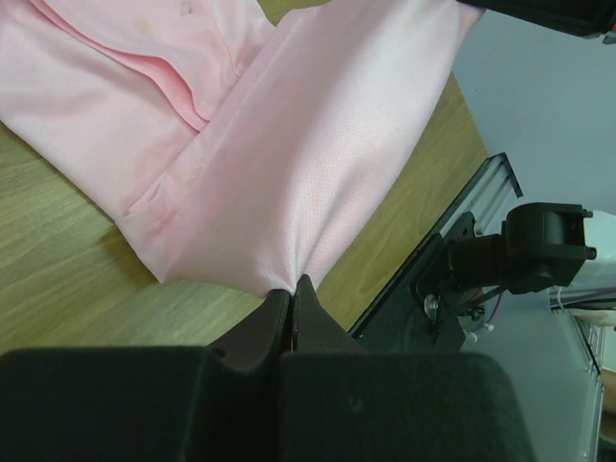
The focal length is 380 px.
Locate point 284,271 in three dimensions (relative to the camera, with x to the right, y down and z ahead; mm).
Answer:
(-9, 13, 135)

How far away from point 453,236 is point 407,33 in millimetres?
349

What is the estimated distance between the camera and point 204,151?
0.885 feet

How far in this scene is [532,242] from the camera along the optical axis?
0.379 metres

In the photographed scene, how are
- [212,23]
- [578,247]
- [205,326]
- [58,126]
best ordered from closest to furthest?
1. [58,126]
2. [205,326]
3. [212,23]
4. [578,247]

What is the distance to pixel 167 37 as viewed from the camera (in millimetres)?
279

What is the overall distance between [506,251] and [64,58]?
0.421m

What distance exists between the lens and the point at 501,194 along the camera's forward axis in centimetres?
65.3

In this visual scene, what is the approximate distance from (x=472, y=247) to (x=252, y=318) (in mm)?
412

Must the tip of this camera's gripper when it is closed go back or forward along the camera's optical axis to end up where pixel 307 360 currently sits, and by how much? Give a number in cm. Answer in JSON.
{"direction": "back", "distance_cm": 11.7}

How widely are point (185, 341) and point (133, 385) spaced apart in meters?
0.233

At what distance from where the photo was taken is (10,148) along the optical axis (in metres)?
0.204

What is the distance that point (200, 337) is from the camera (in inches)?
10.02

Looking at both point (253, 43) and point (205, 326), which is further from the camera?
point (253, 43)

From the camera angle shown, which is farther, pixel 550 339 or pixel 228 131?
pixel 550 339

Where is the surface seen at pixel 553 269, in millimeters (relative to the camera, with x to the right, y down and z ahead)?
(245, 35, 375)

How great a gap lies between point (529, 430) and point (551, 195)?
0.396 metres

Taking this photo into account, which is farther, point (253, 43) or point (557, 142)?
point (557, 142)

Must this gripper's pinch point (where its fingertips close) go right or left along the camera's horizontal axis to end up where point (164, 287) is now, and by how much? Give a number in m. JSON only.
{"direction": "left", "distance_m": 0.089}

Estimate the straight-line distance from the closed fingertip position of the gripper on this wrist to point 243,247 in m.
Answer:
0.025

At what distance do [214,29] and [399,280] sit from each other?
300mm

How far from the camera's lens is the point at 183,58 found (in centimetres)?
27.8

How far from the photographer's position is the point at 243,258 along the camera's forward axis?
15.1 centimetres

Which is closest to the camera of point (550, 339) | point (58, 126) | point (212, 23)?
point (58, 126)

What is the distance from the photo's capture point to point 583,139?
59.8cm

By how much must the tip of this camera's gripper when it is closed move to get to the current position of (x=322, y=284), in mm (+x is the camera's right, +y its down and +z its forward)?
(17, 25, 190)

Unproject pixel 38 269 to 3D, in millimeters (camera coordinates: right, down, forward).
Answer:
(-147, 18, 202)
